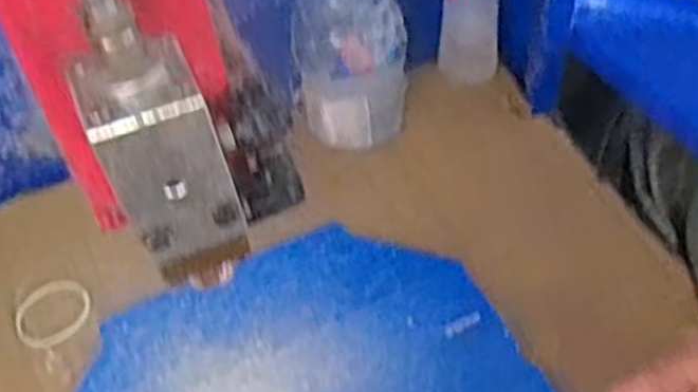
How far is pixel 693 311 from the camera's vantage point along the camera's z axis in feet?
1.835

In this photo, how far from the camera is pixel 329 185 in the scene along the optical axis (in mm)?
659

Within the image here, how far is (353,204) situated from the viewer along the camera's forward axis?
65.1 centimetres

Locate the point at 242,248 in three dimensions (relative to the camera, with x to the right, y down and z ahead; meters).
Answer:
(-0.037, 0.019, 0.306)

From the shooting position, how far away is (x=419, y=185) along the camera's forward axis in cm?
66.2

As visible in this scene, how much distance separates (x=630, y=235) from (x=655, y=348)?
9.5cm

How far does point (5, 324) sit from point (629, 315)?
1.412 ft

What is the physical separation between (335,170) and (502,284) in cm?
16.1

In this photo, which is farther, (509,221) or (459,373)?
(509,221)

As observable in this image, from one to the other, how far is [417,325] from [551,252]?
129 millimetres

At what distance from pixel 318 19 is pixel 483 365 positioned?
274 mm

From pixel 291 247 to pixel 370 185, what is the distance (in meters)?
0.091

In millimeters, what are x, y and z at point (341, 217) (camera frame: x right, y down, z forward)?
(-4, 17, 644)

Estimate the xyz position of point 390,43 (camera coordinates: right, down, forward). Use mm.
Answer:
(33, -112, 623)

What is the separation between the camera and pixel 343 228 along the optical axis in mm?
614

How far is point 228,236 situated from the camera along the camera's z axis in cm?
29.2

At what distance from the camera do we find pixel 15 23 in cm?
25.8

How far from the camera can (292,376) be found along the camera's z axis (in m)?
0.544

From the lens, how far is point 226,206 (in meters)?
0.286
